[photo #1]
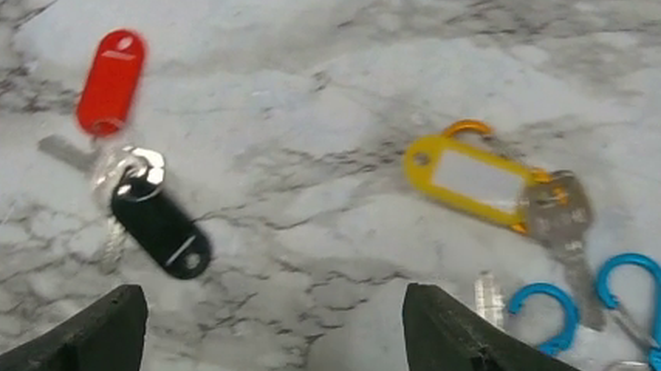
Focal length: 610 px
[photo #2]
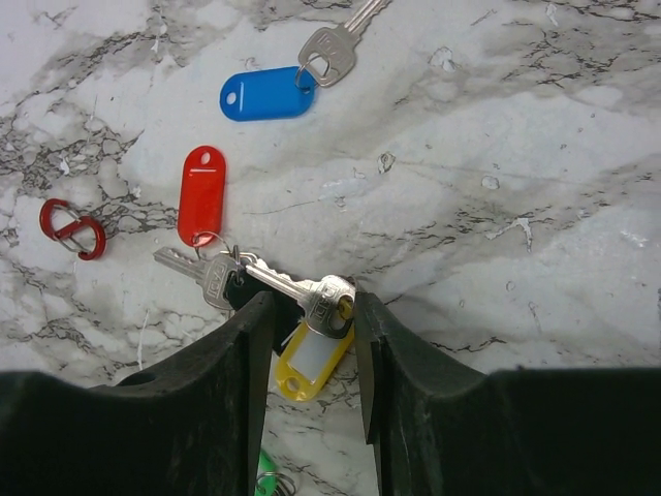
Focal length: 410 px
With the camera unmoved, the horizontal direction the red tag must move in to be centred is right.
